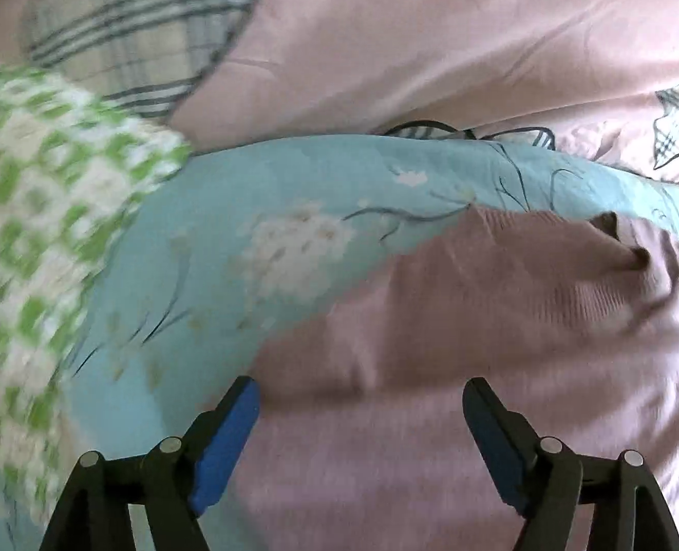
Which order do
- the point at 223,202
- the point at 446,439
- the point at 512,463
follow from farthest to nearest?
1. the point at 223,202
2. the point at 446,439
3. the point at 512,463

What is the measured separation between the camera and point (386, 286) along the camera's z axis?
0.18m

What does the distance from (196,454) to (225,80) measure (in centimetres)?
23.7

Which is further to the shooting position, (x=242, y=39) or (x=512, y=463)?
(x=242, y=39)

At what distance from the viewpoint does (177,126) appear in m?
0.22

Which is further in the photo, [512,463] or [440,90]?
[440,90]

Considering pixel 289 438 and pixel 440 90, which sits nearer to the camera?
pixel 289 438

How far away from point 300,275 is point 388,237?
0.06 metres

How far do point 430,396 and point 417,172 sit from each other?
0.16 metres

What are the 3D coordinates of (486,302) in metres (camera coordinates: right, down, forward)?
(0.089, 0.016, 0.177)

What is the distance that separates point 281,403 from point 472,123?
26.3 cm

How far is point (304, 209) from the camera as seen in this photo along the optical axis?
0.686ft

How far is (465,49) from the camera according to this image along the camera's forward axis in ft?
0.59

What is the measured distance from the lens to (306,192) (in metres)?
0.21

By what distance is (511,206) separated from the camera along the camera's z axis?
21.3cm

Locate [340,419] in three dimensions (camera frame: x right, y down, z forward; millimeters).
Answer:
(0, 73, 149)

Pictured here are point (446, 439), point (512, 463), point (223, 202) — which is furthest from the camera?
point (223, 202)

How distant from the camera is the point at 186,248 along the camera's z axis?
19.9cm

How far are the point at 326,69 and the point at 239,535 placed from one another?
1.029ft

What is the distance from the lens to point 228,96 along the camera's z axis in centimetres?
20.8

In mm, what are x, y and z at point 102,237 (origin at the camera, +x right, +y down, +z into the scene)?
(-180, -32, 190)

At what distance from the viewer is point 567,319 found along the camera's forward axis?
17.1cm

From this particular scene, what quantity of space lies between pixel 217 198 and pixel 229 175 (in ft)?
0.07
